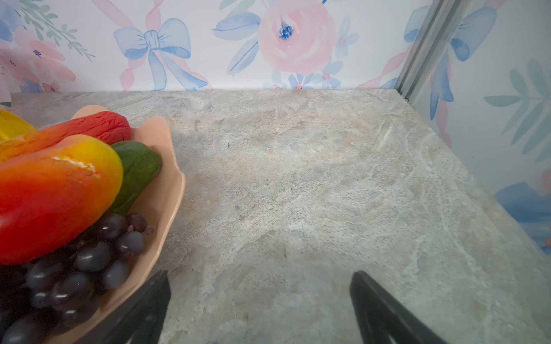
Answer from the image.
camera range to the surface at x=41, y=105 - 36.7 centimeters
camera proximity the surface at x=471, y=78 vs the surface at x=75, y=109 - the surface at x=471, y=78
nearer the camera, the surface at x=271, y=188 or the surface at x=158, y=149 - the surface at x=158, y=149
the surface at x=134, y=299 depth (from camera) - 7.4 centimeters
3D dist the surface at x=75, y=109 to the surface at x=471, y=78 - 66.8 centimeters
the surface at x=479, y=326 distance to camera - 14.8 centimeters
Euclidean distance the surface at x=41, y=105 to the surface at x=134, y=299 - 50.3 centimeters
